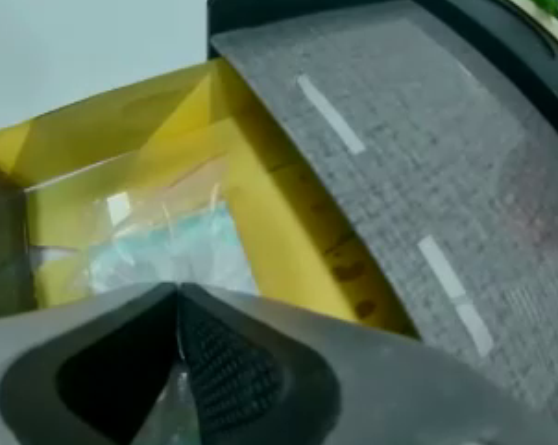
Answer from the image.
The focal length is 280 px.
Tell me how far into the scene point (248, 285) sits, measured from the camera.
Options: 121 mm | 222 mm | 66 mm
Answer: 121 mm
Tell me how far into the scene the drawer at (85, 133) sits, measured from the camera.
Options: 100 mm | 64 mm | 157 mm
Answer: 100 mm
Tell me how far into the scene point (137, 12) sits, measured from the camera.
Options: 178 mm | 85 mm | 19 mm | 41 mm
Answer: 178 mm
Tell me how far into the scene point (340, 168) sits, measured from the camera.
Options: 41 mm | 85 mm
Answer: 85 mm
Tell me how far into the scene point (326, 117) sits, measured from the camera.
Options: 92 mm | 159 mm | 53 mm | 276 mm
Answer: 92 mm
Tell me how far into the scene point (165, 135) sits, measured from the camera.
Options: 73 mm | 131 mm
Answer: 131 mm
